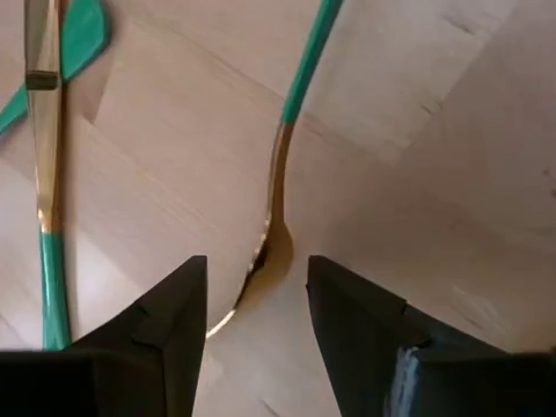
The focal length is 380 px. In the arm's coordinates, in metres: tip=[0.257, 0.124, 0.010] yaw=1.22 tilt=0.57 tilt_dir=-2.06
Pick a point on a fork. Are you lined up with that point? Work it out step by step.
Fork: pixel (272, 214)
Where the gripper would land: (283, 253)
Offset right in the picture ≈ -0.004 m
Offset up in the picture ≈ 0.012 m
Picture right, in the arm's axes = (cos(yaw), sin(yaw)) = (cos(1.22), sin(1.22)) = (0.344, 0.939)
Picture up, in the arm's axes = (-sin(yaw), cos(yaw)) = (-0.939, 0.344)
Move = offset right × picture right + offset up × picture up = -0.004 × (0.344, 0.939) + 0.012 × (-0.939, 0.344) = (-0.013, 0.000) m
Goal = tip + move = (0.257, 0.124) + (-0.013, 0.000) = (0.244, 0.124) m
Distance to move = √((-0.013)² + 0.000²) = 0.013 m
Lined up (within 0.02 m)? 0.013 < 0.02, so yes
